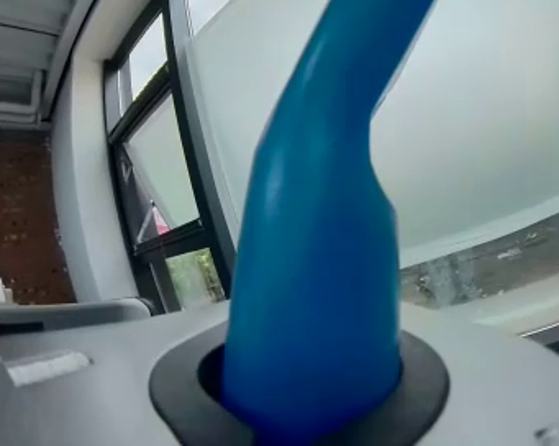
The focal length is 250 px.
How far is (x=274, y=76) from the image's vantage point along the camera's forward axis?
79.1 cm

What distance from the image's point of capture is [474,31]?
0.402 meters

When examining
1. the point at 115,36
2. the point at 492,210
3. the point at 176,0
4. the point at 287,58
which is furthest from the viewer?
the point at 115,36

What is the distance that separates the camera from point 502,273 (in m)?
0.587

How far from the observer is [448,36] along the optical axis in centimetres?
44.6

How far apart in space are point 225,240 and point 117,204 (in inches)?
39.40

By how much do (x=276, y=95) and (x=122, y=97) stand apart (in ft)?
4.628

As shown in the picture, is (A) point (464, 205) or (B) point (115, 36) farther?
(B) point (115, 36)

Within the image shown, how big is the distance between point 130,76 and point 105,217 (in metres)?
0.992

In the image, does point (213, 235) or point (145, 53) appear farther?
point (145, 53)

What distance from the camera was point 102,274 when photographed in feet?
4.436

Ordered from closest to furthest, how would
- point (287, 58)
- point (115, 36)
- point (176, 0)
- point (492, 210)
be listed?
point (492, 210)
point (287, 58)
point (176, 0)
point (115, 36)

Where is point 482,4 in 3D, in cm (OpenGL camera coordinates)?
(55.0, 56.9, -35.8)

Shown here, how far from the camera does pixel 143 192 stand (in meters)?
1.520

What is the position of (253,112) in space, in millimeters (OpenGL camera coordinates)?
(-109, 418, -880)

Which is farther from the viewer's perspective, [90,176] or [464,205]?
[90,176]

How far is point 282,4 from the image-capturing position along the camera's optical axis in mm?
698

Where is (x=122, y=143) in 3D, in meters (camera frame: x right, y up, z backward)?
(-1.067, 0.478, -1.472)

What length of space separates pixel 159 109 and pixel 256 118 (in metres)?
0.711

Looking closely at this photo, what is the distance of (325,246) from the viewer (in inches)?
2.13

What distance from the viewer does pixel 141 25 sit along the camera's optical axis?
120.3 centimetres

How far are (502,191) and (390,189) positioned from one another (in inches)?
12.10

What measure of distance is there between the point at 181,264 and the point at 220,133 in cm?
79.2
